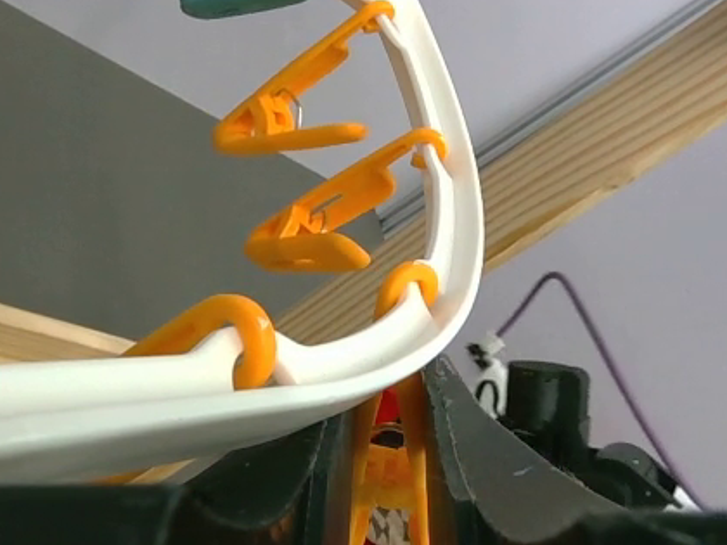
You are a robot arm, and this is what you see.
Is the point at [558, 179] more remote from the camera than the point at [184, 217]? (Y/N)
N
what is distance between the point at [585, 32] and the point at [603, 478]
66.8 centimetres
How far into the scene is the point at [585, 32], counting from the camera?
94.7 centimetres
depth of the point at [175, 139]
86.0 centimetres
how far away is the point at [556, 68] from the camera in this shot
99.4 centimetres
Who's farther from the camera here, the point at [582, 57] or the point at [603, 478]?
the point at [582, 57]
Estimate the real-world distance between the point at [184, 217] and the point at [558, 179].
54.9 centimetres
